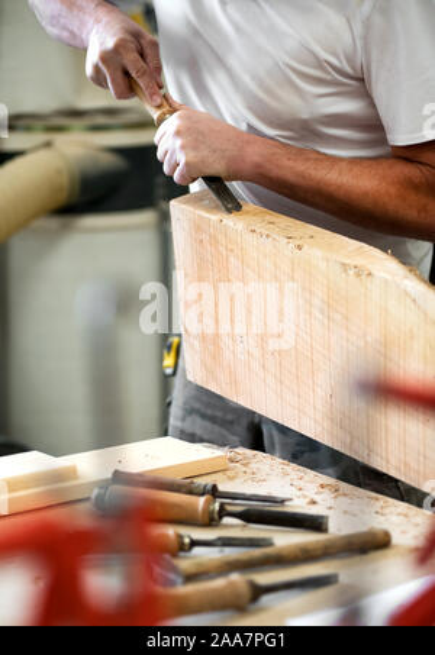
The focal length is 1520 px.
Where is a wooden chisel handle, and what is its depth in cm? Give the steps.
Position in the image: (286, 554)
Edges: (179, 571), (390, 536)
Span in pixels = sqrt((390 - 179)^2 + (571 - 536)^2) = 214 px
Real span ≈ 24.7 cm
Distance from the camera = focal length * real span / span in pixels = 1520 * 24.7 / 214 = 175.4 cm
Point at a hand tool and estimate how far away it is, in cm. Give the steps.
Position in the image: (197, 509)
Edges: (93, 494), (325, 523)
Span in pixels = sqrt((325 - 93)^2 + (523 - 494)^2) = 234 px
Real span ≈ 28.7 cm
Distance from the camera = focal length * real span / span in pixels = 1520 * 28.7 / 234 = 186.4 cm
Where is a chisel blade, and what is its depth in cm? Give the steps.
Position in the image: (295, 584)
Edges: (253, 590), (338, 578)
Span in pixels = sqrt((338 - 253)^2 + (590 - 578)^2) = 86 px
Real span ≈ 9.6 cm
Distance from the camera = focal length * real span / span in pixels = 1520 * 9.6 / 86 = 169.7 cm
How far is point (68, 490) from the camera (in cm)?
197.0
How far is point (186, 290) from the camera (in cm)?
223.0
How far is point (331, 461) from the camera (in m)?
2.309
